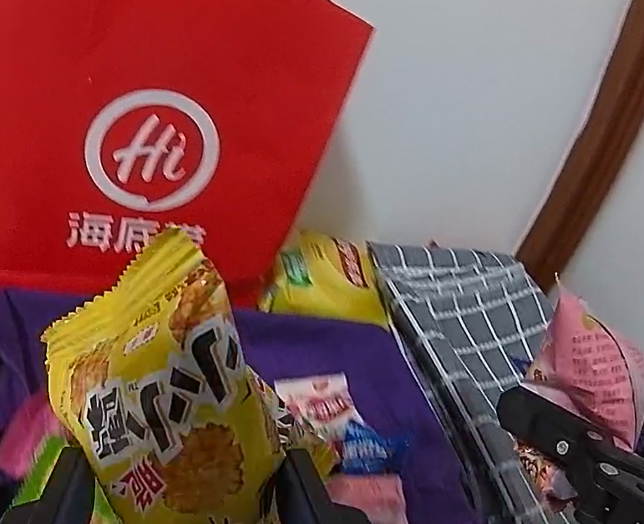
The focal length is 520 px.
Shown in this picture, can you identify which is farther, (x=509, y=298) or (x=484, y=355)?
(x=509, y=298)

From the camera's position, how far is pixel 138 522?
0.094 metres

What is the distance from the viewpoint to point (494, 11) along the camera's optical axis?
0.489 meters

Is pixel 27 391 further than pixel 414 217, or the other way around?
pixel 414 217

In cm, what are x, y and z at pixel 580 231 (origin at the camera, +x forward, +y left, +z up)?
(68.3, -38.1, 5.4)

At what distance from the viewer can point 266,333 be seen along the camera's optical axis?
411 mm

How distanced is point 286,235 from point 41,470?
0.239 meters

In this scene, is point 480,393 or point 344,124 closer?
point 480,393

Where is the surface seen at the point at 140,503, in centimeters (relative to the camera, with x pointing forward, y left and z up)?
(9.4, 3.6, -5.0)

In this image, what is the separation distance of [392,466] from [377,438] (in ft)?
0.079

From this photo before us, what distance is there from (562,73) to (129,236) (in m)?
0.558

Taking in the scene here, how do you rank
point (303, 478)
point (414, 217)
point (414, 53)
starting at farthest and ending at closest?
point (414, 217)
point (414, 53)
point (303, 478)

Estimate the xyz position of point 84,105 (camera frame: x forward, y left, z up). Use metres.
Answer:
(0.268, 0.132, 0.096)

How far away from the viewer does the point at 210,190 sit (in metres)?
0.337

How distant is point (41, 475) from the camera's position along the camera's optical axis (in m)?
0.204

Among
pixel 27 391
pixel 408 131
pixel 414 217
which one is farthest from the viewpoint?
pixel 414 217

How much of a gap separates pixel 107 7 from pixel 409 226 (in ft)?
1.474

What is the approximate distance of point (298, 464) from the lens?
0.106 m

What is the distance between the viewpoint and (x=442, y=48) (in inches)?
19.41

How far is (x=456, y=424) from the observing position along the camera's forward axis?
39.8 centimetres

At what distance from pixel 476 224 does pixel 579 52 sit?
27.9 cm

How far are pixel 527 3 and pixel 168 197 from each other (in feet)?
1.507

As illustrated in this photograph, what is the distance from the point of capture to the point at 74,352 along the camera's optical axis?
0.102 m
